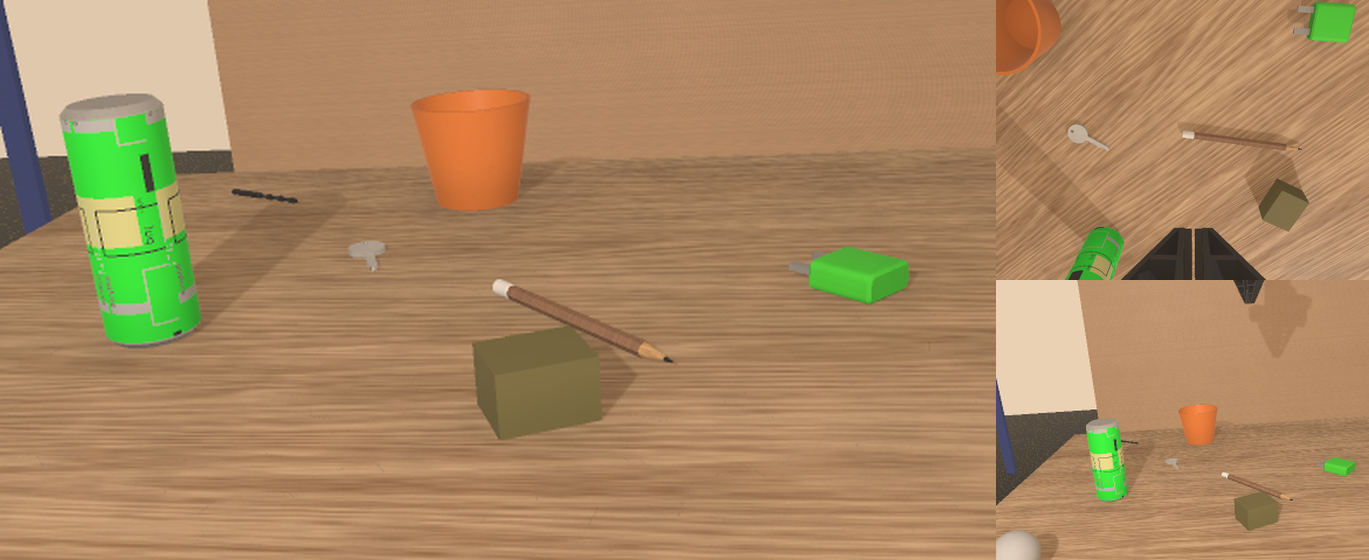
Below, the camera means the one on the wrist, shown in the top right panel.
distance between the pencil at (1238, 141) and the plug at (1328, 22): 163 mm.
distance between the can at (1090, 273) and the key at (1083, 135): 163 mm.
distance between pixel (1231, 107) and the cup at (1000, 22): 277 mm.
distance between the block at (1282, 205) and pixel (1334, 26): 212 mm.
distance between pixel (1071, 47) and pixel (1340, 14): 296 mm.
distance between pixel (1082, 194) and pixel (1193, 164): 159 mm.
